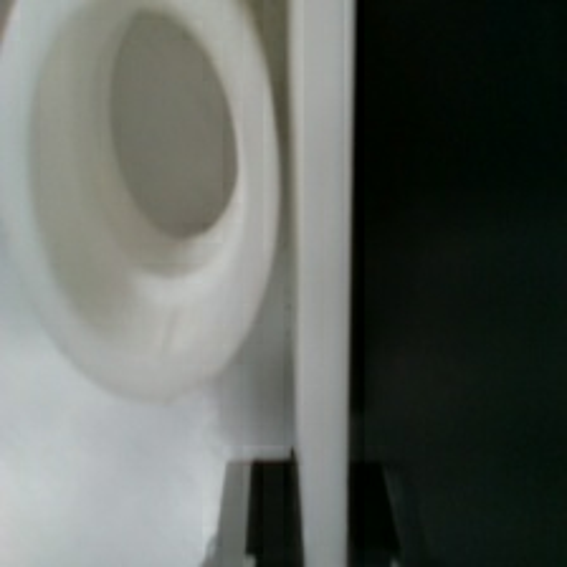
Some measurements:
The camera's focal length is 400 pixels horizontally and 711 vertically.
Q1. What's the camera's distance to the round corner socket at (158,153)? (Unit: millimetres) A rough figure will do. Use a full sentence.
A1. The estimated depth of the round corner socket at (158,153) from the camera is 73 millimeters.

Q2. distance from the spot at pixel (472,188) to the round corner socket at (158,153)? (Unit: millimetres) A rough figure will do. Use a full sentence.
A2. The distance of the spot at pixel (472,188) from the round corner socket at (158,153) is about 62 millimeters.

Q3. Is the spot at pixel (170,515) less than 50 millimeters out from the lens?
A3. no

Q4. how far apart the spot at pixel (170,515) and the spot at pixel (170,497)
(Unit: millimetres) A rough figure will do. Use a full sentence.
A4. The real-world distance between the spot at pixel (170,515) and the spot at pixel (170,497) is approximately 3 millimeters.

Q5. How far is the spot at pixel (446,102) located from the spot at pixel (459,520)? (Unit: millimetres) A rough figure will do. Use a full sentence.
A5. As the crow flies, the spot at pixel (446,102) to the spot at pixel (459,520) is 61 millimeters.

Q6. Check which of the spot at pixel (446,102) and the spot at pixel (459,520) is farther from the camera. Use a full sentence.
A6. As for the spot at pixel (446,102) and the spot at pixel (459,520), the farther away is the spot at pixel (459,520).

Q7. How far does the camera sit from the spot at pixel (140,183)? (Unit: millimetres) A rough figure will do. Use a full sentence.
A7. The spot at pixel (140,183) is at a depth of 73 millimeters.

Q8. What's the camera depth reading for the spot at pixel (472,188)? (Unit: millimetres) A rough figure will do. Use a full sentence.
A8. The spot at pixel (472,188) appears at a camera distance of 83 millimeters.

